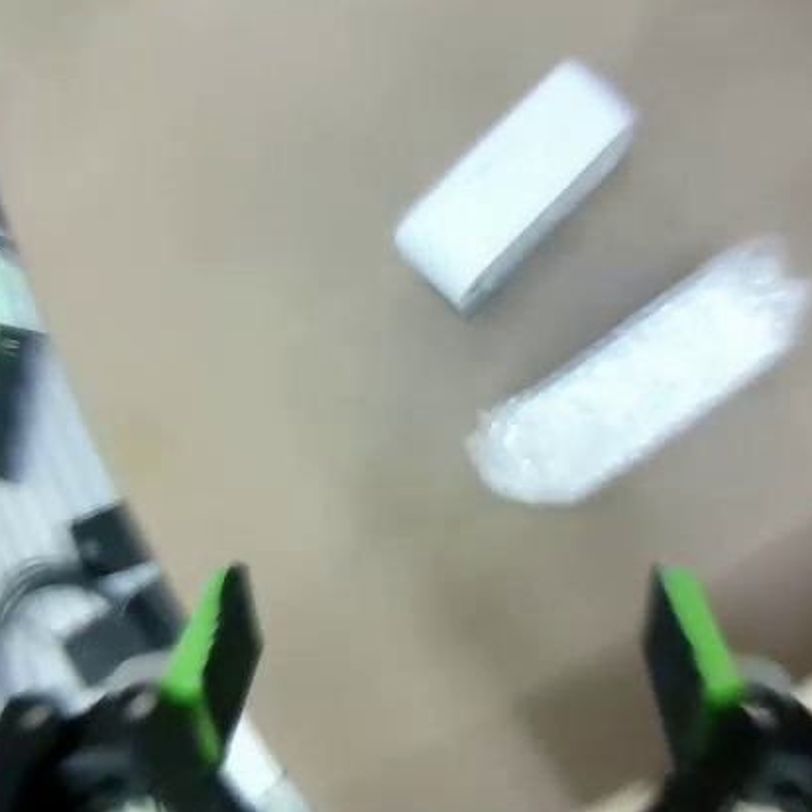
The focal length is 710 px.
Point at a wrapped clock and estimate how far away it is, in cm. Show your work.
Pixel: (647, 370)
Endpoints: (614, 332), (681, 431)
Size in the image = √((681 - 614)² + (431 - 332)²) = 120 px
True size ≈ 5.5 cm
Distance = focal length · true size / size in the image = 710 · 5.5 / 120 = 32.5 cm
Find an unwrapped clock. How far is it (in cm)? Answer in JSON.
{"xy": [516, 187], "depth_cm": 33.5}
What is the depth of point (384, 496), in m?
0.408
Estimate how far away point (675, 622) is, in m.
0.114
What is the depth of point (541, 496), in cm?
31.8
